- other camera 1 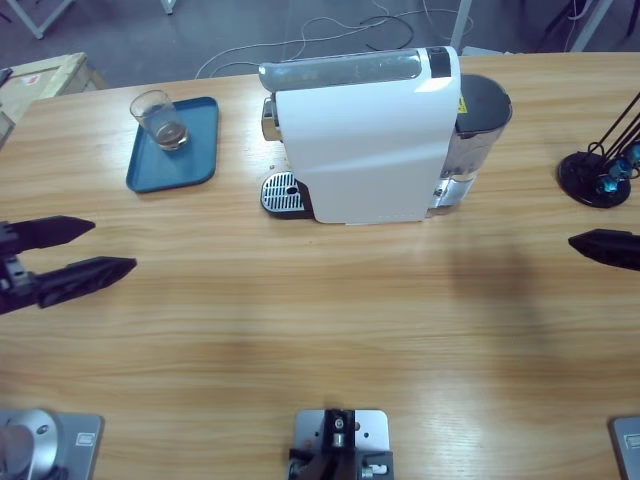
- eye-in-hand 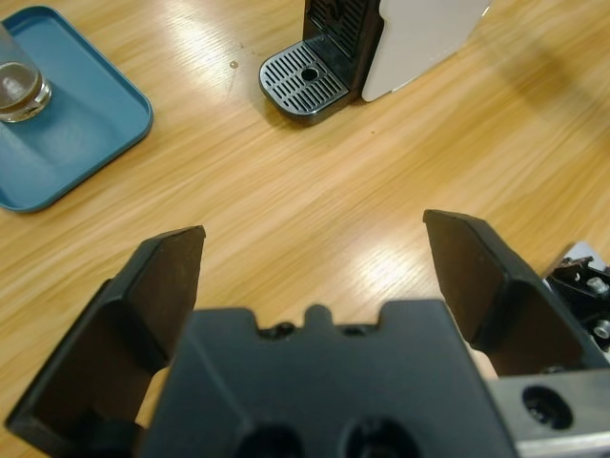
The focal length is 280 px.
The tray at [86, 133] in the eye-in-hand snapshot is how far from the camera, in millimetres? I'd estimate 287 millimetres.
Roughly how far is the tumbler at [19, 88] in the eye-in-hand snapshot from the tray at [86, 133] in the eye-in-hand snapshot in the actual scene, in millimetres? roughly 69 millimetres
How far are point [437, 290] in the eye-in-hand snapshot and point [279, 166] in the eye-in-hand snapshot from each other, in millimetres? It comes to 209 millimetres.
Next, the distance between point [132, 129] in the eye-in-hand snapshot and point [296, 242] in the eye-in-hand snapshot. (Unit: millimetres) Roughly 208 millimetres in a straight line.
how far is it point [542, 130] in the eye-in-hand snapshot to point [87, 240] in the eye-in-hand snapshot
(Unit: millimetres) Estimated: 532 millimetres.
